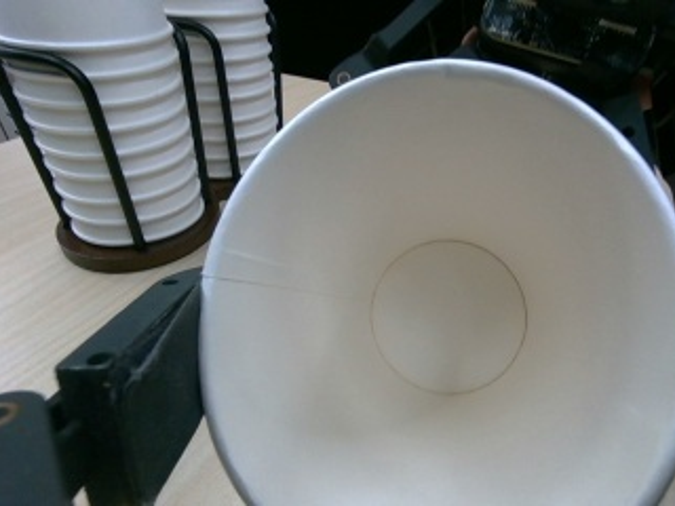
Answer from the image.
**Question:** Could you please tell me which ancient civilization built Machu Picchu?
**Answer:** Machu Picchu was built by the Inca civilization.

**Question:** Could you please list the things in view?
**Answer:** White cups, wire holders, dark gripper, light wooden surface

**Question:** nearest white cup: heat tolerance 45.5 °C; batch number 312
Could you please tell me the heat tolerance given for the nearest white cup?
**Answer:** 45.5 °C

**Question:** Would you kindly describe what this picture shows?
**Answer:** A dark gripper is holding a white cup with its open end facing the camera, while stacks of white cups stand in wire holders on a light wooden surface behind it.

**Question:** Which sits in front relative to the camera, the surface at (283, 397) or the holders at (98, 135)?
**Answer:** the surface at (283, 397)

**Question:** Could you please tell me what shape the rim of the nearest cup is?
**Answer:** The rim of the nearest cup is round.

